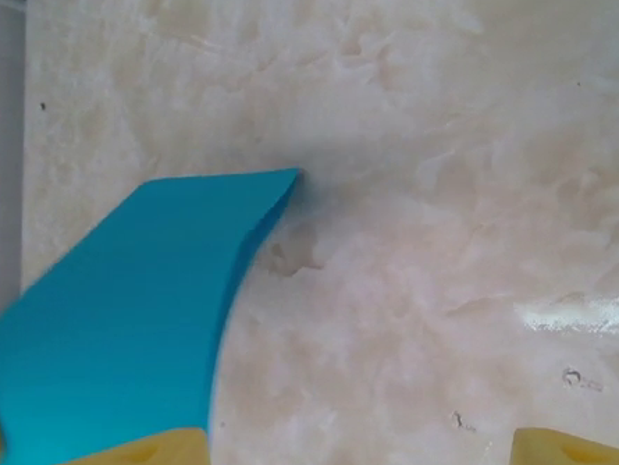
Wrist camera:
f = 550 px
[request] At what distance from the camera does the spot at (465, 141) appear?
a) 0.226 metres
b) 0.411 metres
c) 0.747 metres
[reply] a
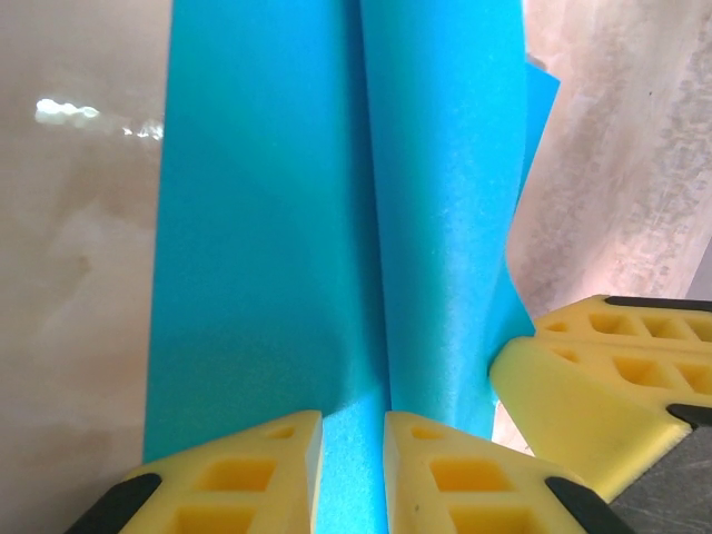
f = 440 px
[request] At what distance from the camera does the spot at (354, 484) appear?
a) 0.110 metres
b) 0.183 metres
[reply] a
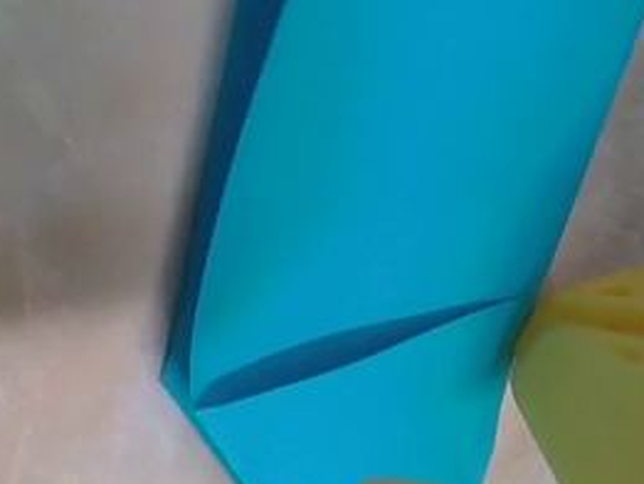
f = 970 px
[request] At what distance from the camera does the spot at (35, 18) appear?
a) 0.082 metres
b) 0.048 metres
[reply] a
